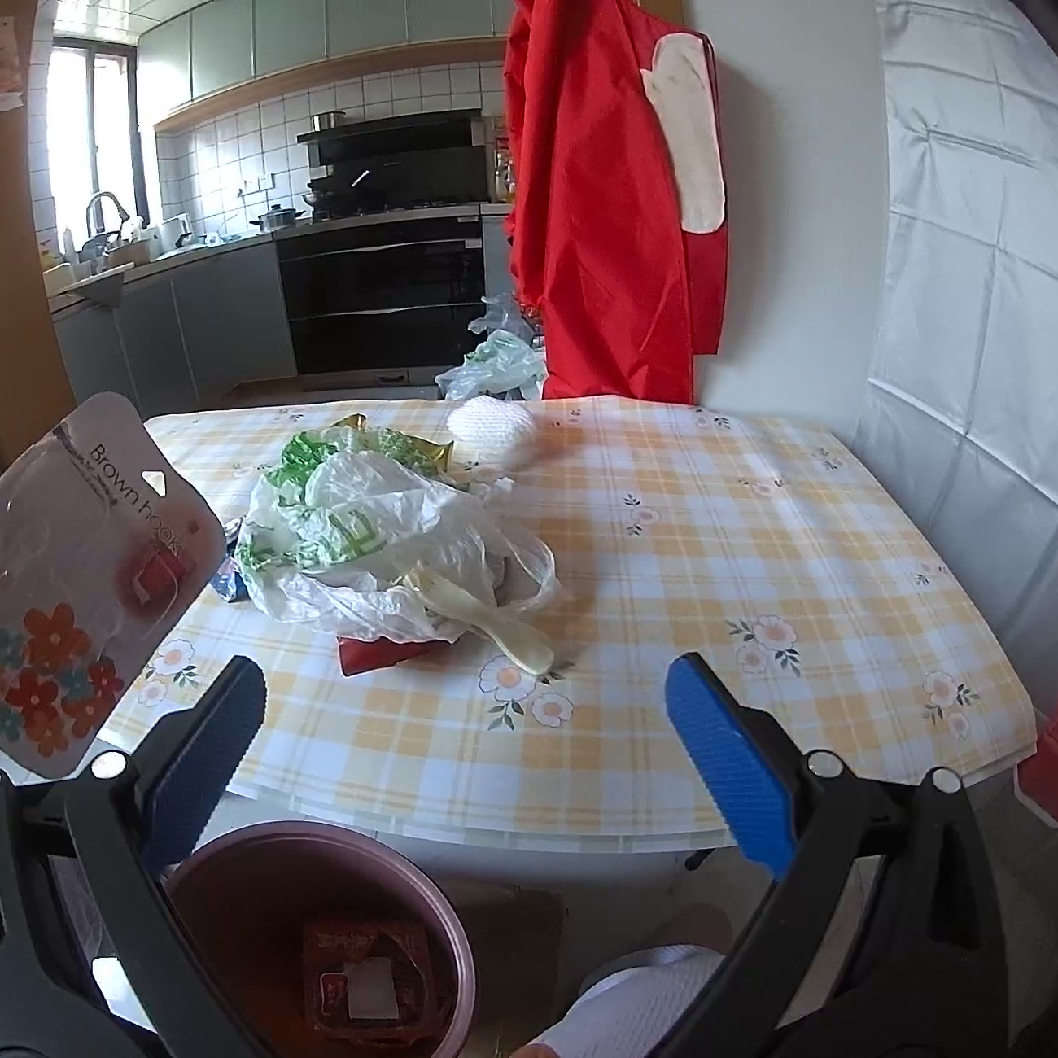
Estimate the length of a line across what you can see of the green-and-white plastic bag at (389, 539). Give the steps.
Actual span ≈ 24.9 cm
Opposite edges: (250, 502), (558, 584)
Span in pixels = √((558 − 250)² + (584 − 502)²) = 319 px
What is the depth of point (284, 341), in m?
2.115
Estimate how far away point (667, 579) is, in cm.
39.8
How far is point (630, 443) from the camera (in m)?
0.594
